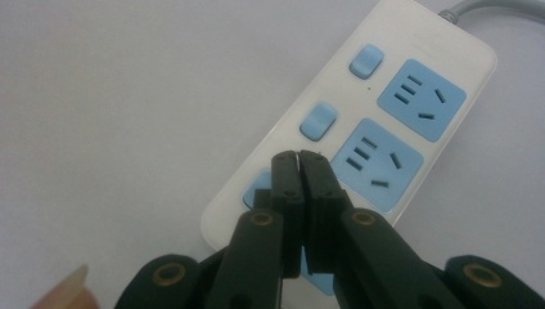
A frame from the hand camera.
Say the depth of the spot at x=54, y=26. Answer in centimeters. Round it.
18 centimeters
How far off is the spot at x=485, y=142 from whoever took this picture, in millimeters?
163 millimeters
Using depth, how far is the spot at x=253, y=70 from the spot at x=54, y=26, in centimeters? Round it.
13 centimeters
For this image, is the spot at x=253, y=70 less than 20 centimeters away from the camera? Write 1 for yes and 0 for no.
1
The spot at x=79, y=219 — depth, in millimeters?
150 millimeters
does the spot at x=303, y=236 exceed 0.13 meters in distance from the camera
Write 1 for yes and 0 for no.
0
